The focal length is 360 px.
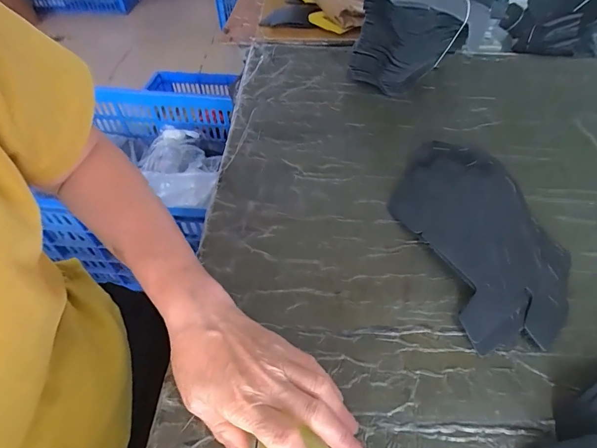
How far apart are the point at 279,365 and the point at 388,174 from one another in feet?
0.92

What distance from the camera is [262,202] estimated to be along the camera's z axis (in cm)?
42.1

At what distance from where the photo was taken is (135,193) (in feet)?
1.15

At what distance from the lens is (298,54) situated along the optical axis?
2.143 ft

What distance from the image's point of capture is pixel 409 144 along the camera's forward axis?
475mm

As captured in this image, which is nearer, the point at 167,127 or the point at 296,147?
the point at 296,147

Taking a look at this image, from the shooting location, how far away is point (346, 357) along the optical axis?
0.31 metres

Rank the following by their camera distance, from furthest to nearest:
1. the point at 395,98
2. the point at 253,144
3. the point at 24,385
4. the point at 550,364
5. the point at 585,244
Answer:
the point at 395,98
the point at 253,144
the point at 585,244
the point at 550,364
the point at 24,385

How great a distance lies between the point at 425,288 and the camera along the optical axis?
35.1 cm

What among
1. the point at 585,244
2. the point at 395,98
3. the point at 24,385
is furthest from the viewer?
the point at 395,98

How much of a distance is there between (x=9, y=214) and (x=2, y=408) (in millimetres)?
118

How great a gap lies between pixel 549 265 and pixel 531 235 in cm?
3.7

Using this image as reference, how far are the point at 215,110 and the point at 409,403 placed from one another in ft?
2.74

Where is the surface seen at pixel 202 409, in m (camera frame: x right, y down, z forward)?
(-0.067, 0.131, 0.258)

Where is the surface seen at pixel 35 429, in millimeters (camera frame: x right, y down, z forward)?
(-186, 146, 269)

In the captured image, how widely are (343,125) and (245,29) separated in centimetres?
41.7

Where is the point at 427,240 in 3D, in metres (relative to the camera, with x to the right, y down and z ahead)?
(0.139, 0.017, 0.376)

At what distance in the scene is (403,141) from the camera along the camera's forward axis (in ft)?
1.58

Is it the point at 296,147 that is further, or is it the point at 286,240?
the point at 296,147

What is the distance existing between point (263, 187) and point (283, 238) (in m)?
0.08

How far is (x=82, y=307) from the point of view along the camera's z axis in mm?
367

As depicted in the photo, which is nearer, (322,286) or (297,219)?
(322,286)

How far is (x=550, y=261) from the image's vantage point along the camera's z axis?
364 millimetres
